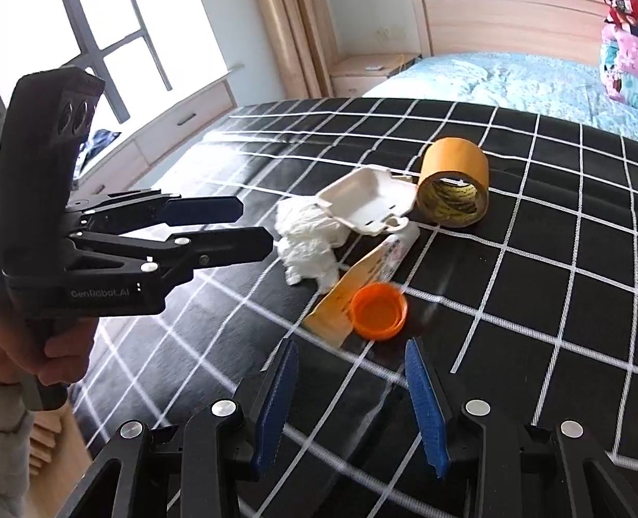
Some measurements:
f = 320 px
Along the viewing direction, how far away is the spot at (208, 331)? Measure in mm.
Close to 215 millimetres.
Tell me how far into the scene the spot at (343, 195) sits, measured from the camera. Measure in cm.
The depth is 24 centimetres.
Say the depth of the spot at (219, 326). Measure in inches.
Depth: 8 inches.
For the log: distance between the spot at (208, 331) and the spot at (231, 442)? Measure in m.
Close to 0.16 metres.
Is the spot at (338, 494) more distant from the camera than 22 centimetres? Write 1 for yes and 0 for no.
0
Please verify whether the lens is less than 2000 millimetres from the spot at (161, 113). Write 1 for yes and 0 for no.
1
